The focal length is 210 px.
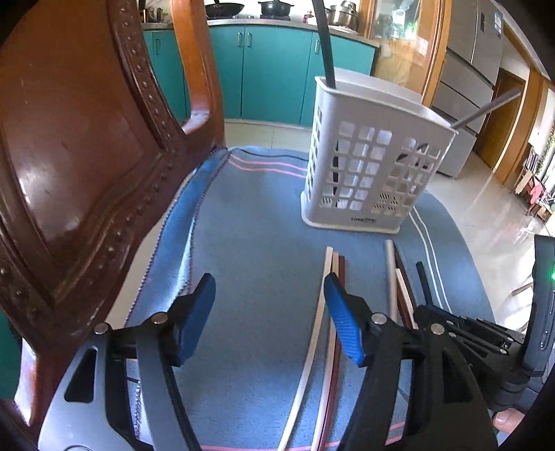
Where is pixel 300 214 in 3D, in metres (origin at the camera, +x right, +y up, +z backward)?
(0.038, 0.012, -0.255)

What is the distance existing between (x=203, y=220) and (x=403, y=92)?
266 mm

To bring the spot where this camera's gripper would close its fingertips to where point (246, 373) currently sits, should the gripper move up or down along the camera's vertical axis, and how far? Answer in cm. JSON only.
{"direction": "down", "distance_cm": 8.1}

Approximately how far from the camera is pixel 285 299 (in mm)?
182

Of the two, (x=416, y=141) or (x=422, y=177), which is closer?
(x=416, y=141)

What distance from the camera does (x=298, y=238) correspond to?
9.07 inches

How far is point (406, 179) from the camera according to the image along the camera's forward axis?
181 millimetres

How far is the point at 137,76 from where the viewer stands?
0.349 feet

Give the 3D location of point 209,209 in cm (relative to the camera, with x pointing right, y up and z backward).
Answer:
(-6.4, 1.7, -22.5)

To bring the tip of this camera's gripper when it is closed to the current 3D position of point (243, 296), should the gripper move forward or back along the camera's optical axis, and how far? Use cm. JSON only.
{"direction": "forward", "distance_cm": 4.8}

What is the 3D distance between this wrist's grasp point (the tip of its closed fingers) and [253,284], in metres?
0.062

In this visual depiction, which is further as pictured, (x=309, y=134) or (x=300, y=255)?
(x=309, y=134)

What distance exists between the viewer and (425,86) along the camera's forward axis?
56.4 cm

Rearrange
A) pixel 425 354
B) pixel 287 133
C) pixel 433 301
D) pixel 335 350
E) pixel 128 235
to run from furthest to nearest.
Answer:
pixel 287 133
pixel 433 301
pixel 335 350
pixel 128 235
pixel 425 354

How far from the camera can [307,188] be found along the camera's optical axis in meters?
0.238

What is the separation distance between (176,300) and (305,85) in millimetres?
1471

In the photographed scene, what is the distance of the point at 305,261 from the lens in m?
0.211

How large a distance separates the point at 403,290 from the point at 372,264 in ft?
0.153

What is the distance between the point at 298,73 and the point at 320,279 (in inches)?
54.32

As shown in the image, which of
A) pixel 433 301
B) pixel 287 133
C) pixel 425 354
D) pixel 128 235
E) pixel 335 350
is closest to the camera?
pixel 425 354

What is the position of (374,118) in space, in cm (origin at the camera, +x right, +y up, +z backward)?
(8.4, 8.5, -14.0)

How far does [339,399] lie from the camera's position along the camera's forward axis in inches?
4.74

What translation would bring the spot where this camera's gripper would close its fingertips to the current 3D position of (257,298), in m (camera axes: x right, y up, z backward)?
(-0.009, -0.031, -0.049)

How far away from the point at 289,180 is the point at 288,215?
0.202ft

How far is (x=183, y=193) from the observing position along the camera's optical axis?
0.216 m

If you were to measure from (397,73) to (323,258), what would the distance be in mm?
1181

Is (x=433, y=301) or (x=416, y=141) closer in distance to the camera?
(x=416, y=141)
